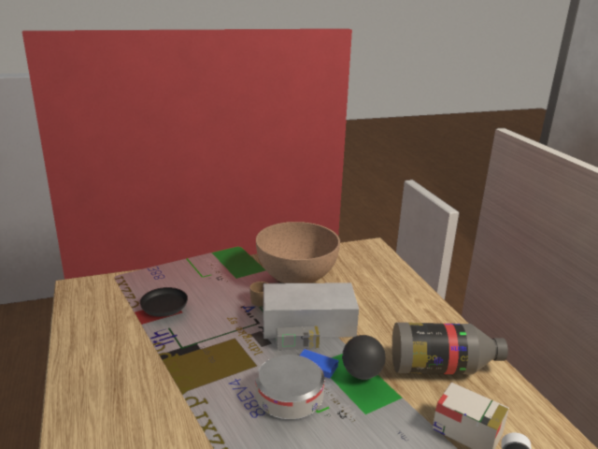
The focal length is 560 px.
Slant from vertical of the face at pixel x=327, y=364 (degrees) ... 89
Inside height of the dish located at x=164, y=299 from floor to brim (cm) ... 0.9
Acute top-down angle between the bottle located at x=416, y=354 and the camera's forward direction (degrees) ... 89
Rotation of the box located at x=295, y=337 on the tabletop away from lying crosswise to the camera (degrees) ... 7
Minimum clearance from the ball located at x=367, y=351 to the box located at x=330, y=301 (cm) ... 5.2
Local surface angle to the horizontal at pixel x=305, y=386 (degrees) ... 0
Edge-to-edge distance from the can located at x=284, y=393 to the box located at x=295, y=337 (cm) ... 5.0
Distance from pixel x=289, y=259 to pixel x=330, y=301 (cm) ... 10.4
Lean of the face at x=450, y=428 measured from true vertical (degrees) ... 0
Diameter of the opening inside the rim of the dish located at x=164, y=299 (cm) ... 7.0
